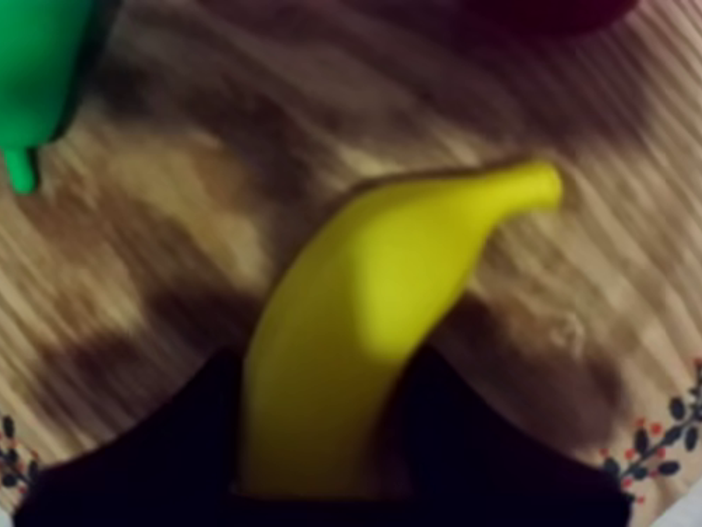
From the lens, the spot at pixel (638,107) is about 0.121 meters away.
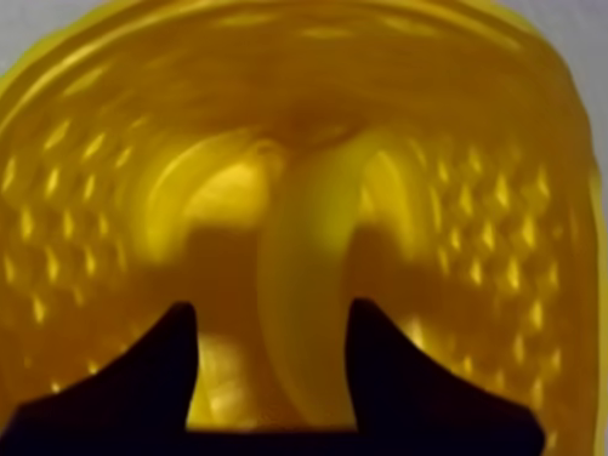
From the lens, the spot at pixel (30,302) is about 0.134 meters away.
